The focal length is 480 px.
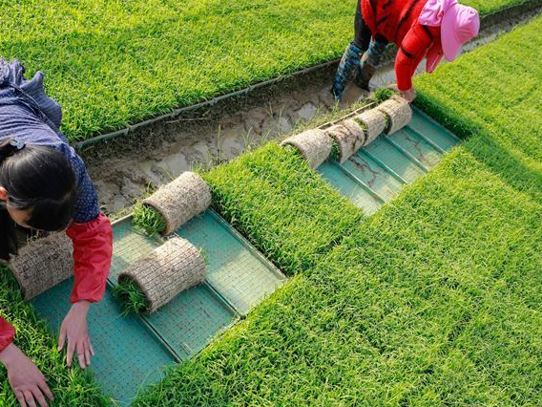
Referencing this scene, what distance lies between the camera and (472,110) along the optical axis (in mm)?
5945

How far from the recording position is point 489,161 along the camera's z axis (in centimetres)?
523

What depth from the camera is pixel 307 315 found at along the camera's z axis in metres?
3.17

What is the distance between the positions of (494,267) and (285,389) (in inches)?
89.0

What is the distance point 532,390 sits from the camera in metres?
3.41

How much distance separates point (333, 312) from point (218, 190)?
3.97 feet

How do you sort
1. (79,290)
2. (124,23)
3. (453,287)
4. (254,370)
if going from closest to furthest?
1. (79,290)
2. (254,370)
3. (453,287)
4. (124,23)

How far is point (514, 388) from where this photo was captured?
11.1ft

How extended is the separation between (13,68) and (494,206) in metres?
4.16

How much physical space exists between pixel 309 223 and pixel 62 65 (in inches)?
95.6

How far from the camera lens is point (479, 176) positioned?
16.4 ft

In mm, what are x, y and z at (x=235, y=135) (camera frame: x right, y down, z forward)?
(-351, -648, 4606)

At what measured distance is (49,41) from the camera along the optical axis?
4043mm

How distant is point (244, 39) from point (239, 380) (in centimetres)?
377

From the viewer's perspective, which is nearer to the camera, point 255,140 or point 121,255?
point 121,255

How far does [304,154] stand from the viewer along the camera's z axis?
4.15m

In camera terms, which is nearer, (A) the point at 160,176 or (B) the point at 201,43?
(A) the point at 160,176

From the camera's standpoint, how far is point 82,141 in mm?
3514

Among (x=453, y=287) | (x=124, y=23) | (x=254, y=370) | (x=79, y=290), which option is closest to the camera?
(x=79, y=290)

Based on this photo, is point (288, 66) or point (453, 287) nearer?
point (453, 287)

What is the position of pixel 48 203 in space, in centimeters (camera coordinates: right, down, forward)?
(-84, 0, 174)

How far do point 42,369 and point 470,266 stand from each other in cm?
325

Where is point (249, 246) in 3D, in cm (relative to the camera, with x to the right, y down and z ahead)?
(-16, 31, 353)
